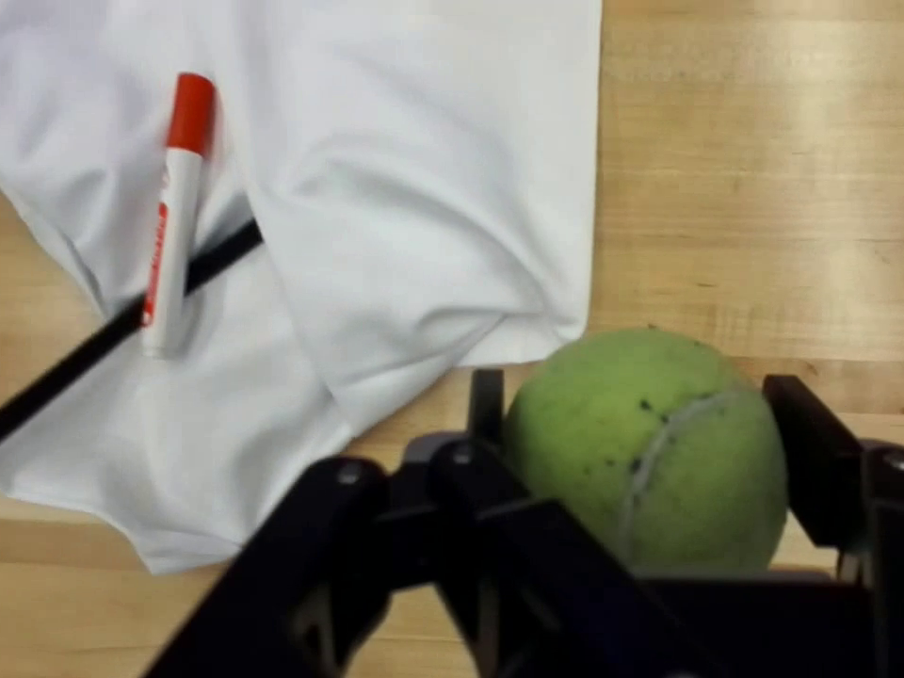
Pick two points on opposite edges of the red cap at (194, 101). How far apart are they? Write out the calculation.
Actual size: about 3.6 cm
Edge pixels: (186, 149), (199, 76)
Size in the image = sqrt((199 - 186)^2 + (149 - 76)^2) = 74 px
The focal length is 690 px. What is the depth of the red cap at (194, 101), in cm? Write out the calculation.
Depth = focal length * actual size / size in the image = 690 * 3.6 / 74 = 33.6 cm
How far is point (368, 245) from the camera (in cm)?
32.0
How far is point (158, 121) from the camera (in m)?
0.335
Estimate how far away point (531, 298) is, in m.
0.324
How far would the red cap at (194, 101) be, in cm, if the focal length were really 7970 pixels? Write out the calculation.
Depth = focal length * actual size / size in the image = 7970 * 3.6 / 74 = 387.7 cm
